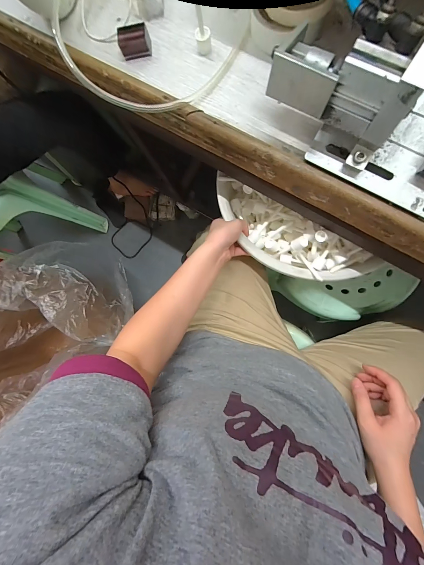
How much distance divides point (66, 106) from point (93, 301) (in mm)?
589

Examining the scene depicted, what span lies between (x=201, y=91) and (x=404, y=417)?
493mm

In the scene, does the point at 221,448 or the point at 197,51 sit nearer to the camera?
the point at 221,448

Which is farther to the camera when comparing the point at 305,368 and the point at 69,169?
the point at 69,169

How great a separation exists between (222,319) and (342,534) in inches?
11.11

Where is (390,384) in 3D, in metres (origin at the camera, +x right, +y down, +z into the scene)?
(0.244, 0.140, 0.344)

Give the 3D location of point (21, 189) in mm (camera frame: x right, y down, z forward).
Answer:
(-556, -271, 733)

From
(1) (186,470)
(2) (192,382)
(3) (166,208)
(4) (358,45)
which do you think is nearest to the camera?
(1) (186,470)

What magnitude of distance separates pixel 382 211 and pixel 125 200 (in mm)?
969

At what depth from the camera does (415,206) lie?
270mm

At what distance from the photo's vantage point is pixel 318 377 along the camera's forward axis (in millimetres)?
355

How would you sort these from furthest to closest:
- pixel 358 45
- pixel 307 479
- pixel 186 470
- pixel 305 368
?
pixel 305 368
pixel 358 45
pixel 307 479
pixel 186 470

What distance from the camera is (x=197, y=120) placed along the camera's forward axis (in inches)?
12.59

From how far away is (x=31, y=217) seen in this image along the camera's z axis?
116.3 cm

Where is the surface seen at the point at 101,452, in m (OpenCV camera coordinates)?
(-0.064, 0.099, 0.146)

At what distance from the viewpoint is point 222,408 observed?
209 millimetres

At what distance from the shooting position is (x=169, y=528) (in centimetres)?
13.0

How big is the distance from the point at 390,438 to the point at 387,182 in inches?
12.31

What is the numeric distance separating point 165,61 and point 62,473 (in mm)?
447

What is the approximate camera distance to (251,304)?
0.449 m

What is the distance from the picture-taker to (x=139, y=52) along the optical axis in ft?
1.100

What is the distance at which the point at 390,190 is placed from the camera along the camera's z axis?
27.4 cm

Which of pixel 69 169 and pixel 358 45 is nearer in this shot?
pixel 358 45
